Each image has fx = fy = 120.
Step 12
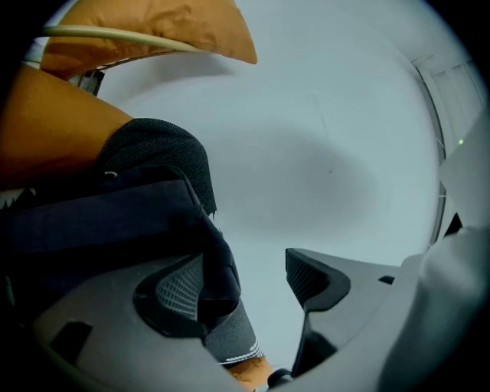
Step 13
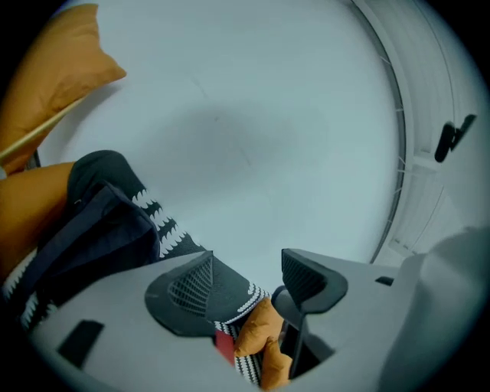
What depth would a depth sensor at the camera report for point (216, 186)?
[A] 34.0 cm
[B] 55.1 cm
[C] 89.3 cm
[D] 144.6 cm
[A] 34.0 cm
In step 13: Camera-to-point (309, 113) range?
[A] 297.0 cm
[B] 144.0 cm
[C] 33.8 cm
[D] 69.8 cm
[C] 33.8 cm
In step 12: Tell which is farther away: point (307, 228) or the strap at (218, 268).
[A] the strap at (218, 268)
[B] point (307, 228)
[B] point (307, 228)
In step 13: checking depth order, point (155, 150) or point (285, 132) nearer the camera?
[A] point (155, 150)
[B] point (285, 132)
[A] point (155, 150)
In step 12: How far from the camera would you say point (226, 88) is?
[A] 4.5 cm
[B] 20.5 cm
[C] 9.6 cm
[B] 20.5 cm
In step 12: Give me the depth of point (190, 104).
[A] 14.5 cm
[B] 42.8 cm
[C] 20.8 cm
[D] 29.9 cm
[C] 20.8 cm
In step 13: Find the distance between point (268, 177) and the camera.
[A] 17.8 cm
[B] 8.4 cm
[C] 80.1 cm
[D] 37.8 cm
[D] 37.8 cm
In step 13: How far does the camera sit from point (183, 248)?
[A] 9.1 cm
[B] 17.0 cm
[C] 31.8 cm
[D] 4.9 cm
[C] 31.8 cm
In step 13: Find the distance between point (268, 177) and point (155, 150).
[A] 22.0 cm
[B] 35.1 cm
[B] 35.1 cm
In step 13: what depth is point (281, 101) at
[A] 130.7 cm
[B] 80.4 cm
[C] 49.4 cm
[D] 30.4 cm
[D] 30.4 cm
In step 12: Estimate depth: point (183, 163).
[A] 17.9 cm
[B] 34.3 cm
[A] 17.9 cm
